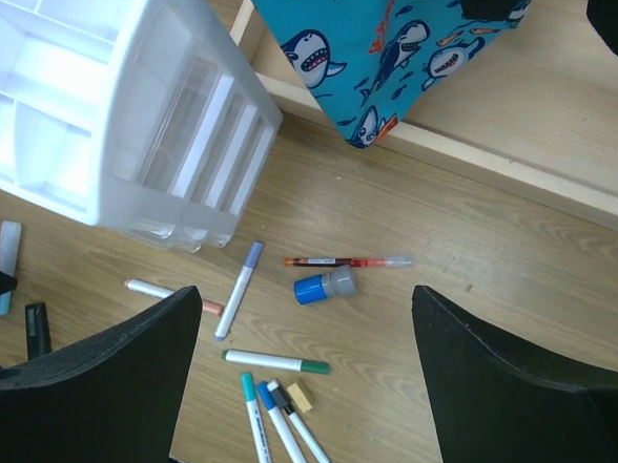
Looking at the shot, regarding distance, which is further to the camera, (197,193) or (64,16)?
(197,193)

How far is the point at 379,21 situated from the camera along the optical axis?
0.268 metres

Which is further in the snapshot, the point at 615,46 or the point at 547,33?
the point at 547,33

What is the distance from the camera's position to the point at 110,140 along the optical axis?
24.5cm

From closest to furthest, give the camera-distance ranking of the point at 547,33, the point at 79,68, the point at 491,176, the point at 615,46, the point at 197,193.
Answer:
the point at 615,46 → the point at 79,68 → the point at 197,193 → the point at 491,176 → the point at 547,33

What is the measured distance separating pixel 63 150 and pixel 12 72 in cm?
5.9

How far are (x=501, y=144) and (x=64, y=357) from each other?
45.1 cm

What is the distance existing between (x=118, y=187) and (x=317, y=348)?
0.283 m

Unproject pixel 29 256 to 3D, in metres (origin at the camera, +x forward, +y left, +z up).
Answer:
(0.533, 0.357, -0.032)

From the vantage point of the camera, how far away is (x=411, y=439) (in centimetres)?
43.4

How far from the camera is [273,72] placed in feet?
1.591

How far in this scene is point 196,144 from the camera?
0.346 m

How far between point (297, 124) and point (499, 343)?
426mm

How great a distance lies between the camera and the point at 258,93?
40.4cm

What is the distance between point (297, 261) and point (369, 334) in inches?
4.43

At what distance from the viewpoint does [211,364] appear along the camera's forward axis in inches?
18.87

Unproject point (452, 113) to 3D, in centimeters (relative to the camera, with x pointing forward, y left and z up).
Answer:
(44.8, -15.7, 12.9)

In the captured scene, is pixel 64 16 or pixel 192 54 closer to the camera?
pixel 64 16

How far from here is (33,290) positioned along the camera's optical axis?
0.528m

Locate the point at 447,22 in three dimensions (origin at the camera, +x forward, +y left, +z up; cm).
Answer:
(32.1, -10.8, 16.3)

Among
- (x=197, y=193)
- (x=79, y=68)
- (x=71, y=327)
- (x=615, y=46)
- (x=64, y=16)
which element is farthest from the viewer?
(x=71, y=327)

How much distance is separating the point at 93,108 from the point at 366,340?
337 millimetres

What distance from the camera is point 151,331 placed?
0.108 meters
